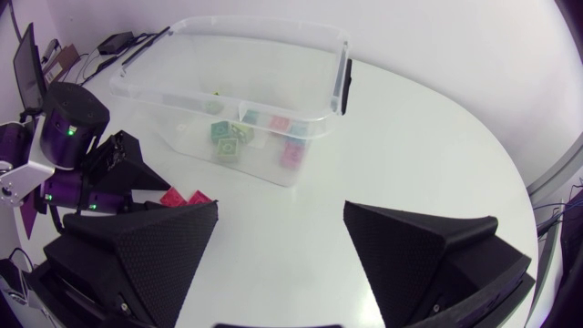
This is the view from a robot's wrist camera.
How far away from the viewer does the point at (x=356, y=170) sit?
About 0.319m.
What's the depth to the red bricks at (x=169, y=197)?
0.279m, roughly.
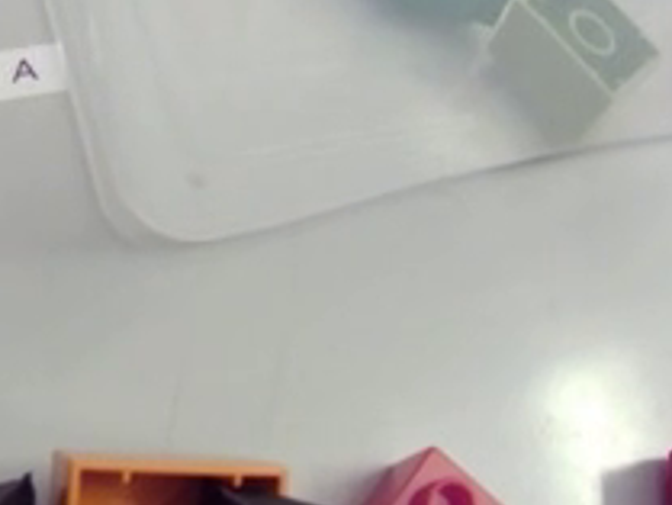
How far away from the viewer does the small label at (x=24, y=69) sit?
About 0.149m.
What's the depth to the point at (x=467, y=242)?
0.158m, roughly.
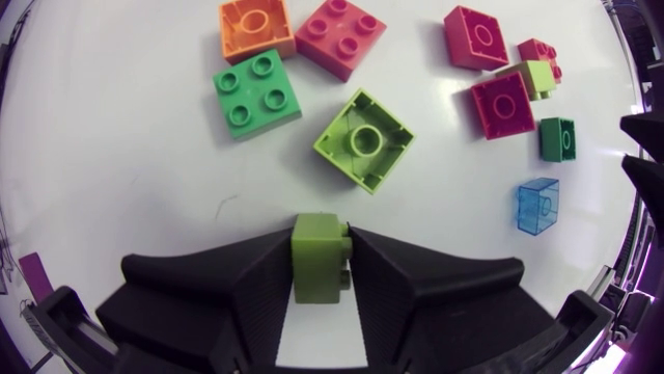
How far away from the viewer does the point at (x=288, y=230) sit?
About 0.093m.
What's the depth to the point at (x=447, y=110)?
0.115m, roughly.
